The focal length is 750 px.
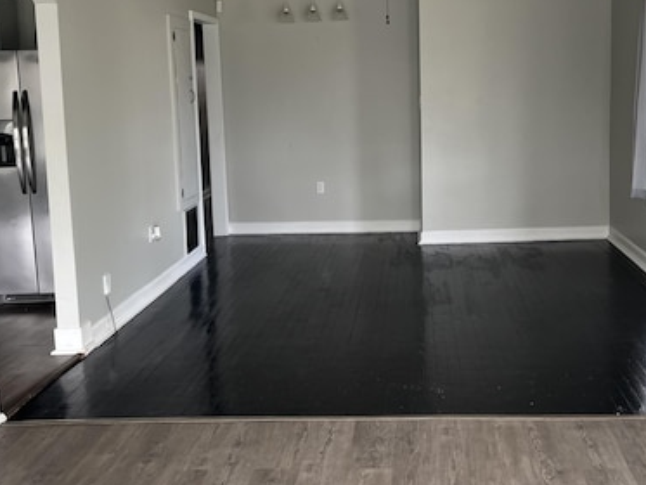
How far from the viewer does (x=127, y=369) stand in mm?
4018

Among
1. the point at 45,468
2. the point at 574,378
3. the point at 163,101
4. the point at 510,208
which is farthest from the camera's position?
the point at 510,208

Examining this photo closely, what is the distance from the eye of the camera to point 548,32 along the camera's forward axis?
607cm

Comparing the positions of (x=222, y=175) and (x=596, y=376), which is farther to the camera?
(x=222, y=175)

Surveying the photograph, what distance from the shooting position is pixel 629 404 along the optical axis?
327cm

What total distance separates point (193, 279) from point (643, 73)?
3.57 meters

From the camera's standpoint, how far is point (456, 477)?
2.78 m

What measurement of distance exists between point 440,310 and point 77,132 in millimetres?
2390

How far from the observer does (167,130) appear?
17.9ft

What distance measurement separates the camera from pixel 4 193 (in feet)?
16.6

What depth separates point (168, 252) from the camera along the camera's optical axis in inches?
220

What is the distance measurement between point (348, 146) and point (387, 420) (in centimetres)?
406

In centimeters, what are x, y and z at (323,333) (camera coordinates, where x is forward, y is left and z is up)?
(441, 0, -52)

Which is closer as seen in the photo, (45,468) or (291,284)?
(45,468)

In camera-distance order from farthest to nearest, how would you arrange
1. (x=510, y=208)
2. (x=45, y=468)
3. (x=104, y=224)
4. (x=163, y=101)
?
(x=510, y=208)
(x=163, y=101)
(x=104, y=224)
(x=45, y=468)

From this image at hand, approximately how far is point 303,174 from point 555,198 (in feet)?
7.65

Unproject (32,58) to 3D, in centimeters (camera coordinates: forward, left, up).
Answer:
(476, 183, 117)

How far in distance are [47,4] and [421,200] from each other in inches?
145

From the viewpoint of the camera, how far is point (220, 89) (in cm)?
697

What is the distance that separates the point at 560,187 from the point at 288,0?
2988 mm

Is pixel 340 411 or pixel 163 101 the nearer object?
pixel 340 411

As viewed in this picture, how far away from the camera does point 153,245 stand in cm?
527

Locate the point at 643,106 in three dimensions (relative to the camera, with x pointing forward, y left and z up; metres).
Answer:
(4.80, -2.15, 0.91)
